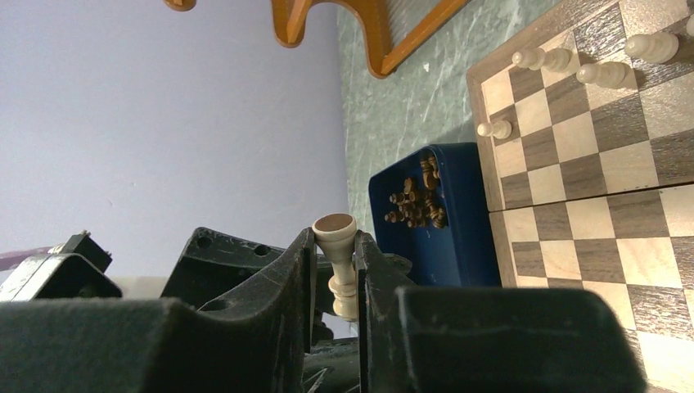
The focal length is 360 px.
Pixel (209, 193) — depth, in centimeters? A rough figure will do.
70 cm
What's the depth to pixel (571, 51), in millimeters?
251 mm
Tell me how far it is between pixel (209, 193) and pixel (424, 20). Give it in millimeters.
506 mm
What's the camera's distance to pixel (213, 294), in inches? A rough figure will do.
8 in
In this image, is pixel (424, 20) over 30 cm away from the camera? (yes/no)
Yes
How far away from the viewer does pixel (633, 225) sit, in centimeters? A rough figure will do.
22 cm
